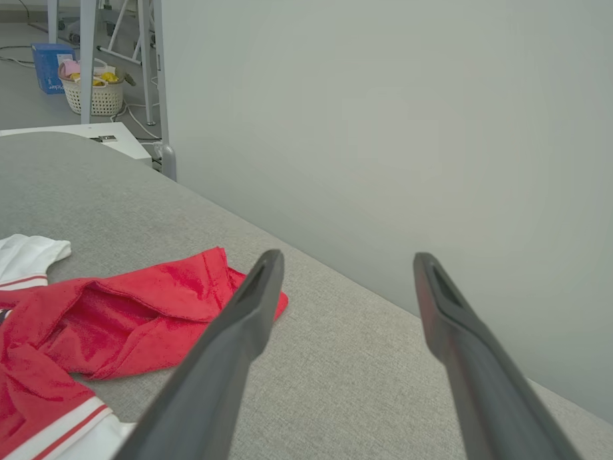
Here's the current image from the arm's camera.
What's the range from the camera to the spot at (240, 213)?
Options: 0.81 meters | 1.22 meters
0.81 meters
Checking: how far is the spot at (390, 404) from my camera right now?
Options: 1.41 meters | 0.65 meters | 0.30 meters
0.30 meters
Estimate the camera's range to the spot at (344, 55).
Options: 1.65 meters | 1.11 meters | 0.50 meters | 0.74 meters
0.50 meters
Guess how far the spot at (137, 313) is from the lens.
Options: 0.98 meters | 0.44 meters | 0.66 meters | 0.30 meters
0.30 meters
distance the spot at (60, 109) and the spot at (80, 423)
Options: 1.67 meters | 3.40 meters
1.67 meters
